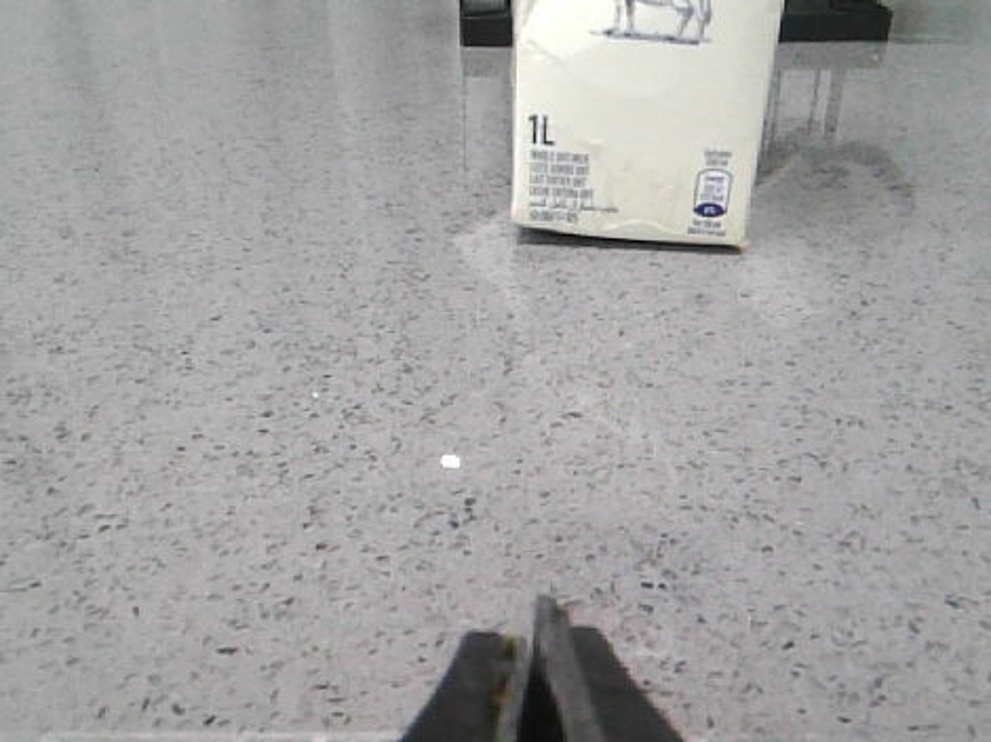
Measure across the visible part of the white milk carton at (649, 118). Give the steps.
Actual size ≈ 7.2 cm
Opposite edges: (514, 111), (764, 124)
Size in the image = √((764 − 514)² + (124 − 111)²) = 250 px
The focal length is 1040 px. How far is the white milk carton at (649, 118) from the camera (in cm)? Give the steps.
Depth = focal length × actual size / size in the image = 1040 × 7.2 / 250 = 30.0 cm
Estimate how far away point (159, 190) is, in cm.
36.3
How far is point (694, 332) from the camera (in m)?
0.278
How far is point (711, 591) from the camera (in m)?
0.192
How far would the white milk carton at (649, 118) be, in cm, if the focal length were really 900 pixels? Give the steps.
Depth = focal length × actual size / size in the image = 900 × 7.2 / 250 = 25.9 cm
